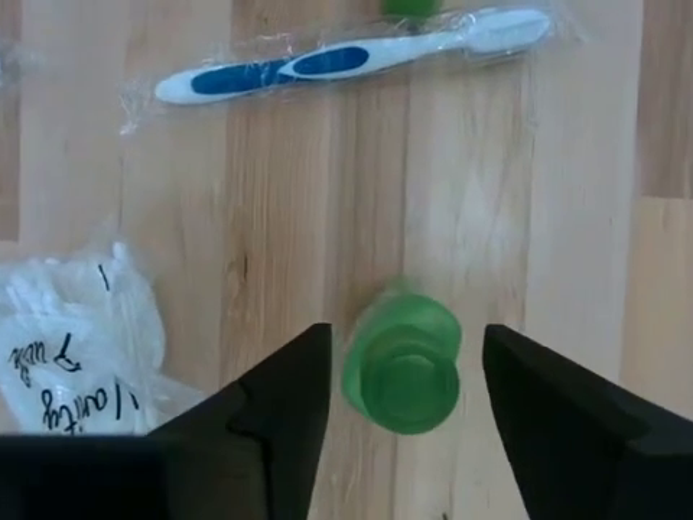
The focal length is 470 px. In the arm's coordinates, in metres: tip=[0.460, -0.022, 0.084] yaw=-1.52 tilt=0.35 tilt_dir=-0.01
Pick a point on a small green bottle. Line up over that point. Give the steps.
Small green bottle: at (403, 366)
Where the gripper would land: (410, 341)
Offset right in the image ~ -0.002 m
Offset up in the image ~ -0.005 m
Image right, in the arm's axes = (cos(yaw), sin(yaw)) = (cos(-1.52), sin(-1.52)) = (0.051, -0.999)
Image up, in the arm's axes = (-sin(yaw), cos(yaw)) = (0.999, 0.051)
Move = offset right * image right + offset up * image up = -0.002 * (0.051, -0.999) + (-0.005) * (0.999, 0.051) = (-0.005, 0.002) m
Goal = tip + move = (0.460, -0.022) + (-0.005, 0.002) = (0.455, -0.020) m
Distance to move = sqrt((-0.005)**2 + 0.002**2) = 0.005 m
Lined up already (within 0.02 m)? 0.005 < 0.02, so yes
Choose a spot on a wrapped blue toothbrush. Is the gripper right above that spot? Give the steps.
Wrapped blue toothbrush: at (351, 57)
Where the gripper would land: (410, 341)
Offset right in the image ~ -0.015 m
Offset up in the image ~ 0.100 m
Image right, in the arm's axes = (cos(yaw), sin(yaw)) = (cos(-1.52), sin(-1.52)) = (0.051, -0.999)
Image up, in the arm's axes = (-sin(yaw), cos(yaw)) = (0.999, 0.051)
Move = offset right * image right + offset up * image up = -0.015 * (0.051, -0.999) + 0.100 * (0.999, 0.051) = (0.099, 0.020) m
Goal = tip + move = (0.460, -0.022) + (0.099, 0.020) = (0.559, -0.002) m
Distance to move = sqrt(0.099**2 + 0.020**2) = 0.101 m
Lined up (within 0.02 m)? 0.101 >= 0.02, so no
